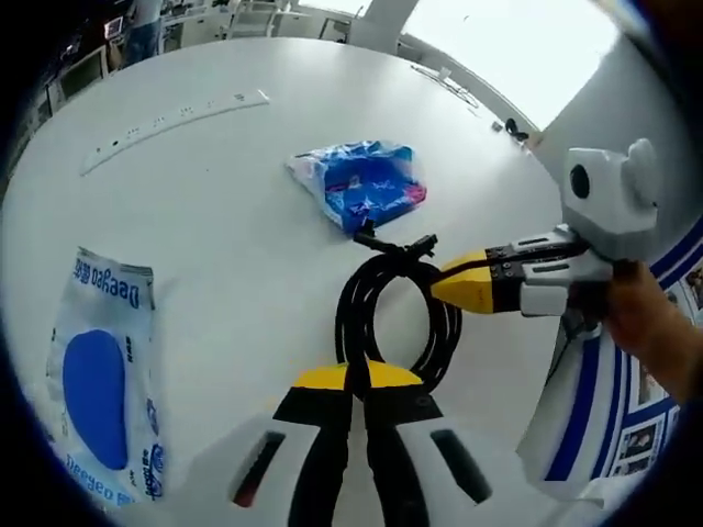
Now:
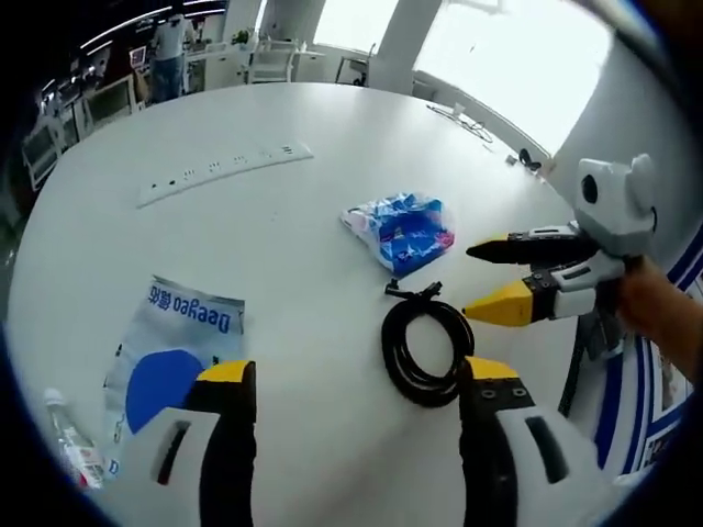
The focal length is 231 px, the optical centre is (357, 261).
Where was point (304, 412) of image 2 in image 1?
[225, 407]
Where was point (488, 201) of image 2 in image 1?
[469, 160]
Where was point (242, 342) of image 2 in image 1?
[154, 317]
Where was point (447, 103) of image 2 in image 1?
[433, 67]
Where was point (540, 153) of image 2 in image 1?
[528, 125]
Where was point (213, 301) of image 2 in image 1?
[123, 270]
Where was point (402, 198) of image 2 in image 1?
[366, 145]
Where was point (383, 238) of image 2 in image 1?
[333, 187]
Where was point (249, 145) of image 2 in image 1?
[200, 95]
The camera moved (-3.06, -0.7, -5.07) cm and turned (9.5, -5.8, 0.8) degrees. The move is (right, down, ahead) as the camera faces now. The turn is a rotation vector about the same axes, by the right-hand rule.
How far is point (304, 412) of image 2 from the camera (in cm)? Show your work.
Match in image 1: (225, 407)
Lens distortion: too large to triangulate
Depth by eye ≈ 14.8 cm
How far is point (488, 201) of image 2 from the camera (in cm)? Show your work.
Match in image 1: (469, 160)
Lens distortion: too large to triangulate
Depth by eye ≈ 46.1 cm
